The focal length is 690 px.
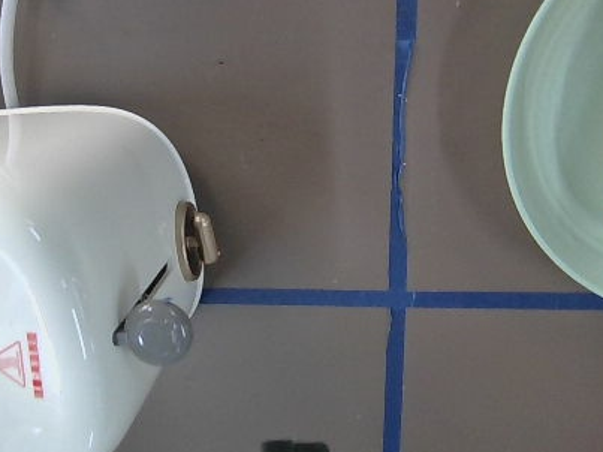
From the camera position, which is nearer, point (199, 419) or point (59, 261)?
point (59, 261)

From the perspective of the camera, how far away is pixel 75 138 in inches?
11.57

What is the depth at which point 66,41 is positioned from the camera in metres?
0.35

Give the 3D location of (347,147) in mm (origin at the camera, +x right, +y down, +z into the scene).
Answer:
(24, -41, 362)

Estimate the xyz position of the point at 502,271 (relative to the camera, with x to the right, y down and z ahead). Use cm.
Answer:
(10.6, 2.4, 37.7)

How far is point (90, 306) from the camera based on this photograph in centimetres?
23.2

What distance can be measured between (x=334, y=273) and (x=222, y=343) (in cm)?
7.9

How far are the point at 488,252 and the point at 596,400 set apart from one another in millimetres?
108

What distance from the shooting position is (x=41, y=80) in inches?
14.20

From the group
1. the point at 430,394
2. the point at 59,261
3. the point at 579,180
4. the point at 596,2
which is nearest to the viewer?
the point at 59,261

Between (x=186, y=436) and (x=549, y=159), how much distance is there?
26.2 cm

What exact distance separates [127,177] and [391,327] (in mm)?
177

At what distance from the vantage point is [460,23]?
340mm

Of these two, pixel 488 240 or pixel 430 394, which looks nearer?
pixel 488 240

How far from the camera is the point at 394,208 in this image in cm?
37.1

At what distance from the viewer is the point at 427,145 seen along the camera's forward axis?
359 mm

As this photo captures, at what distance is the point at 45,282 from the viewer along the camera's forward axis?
0.22 meters

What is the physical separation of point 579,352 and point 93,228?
0.905 ft

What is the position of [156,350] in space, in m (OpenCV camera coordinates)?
(-0.051, 0.044, 0.241)

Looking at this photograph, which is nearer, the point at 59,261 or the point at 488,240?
the point at 59,261

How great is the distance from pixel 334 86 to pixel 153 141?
95 millimetres

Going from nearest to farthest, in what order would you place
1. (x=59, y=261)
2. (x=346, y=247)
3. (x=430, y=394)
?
(x=59, y=261) < (x=346, y=247) < (x=430, y=394)

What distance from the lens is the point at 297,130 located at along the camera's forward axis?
0.36 metres
